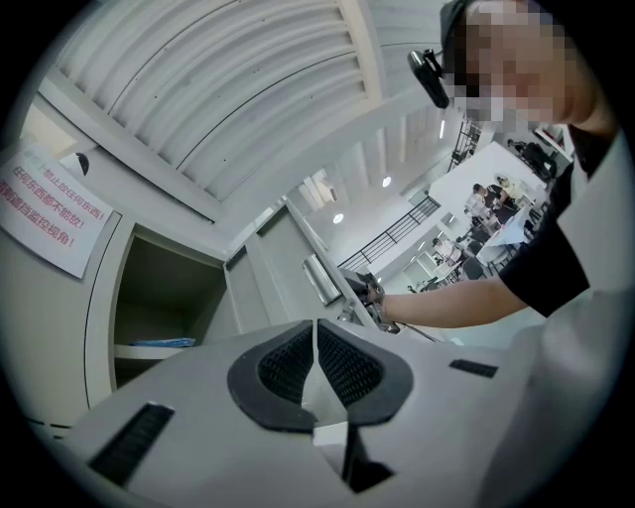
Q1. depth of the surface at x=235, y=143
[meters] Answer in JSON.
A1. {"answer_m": 0.959}

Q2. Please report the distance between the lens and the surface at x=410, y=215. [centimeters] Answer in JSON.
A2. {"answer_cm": 611.3}

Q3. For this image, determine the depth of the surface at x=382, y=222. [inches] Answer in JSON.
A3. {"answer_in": 249.6}

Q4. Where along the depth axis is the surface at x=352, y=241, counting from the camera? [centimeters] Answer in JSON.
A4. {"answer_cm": 652.7}

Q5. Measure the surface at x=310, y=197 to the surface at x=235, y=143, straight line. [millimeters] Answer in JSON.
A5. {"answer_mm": 3810}

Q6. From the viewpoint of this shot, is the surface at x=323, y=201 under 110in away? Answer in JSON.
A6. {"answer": false}

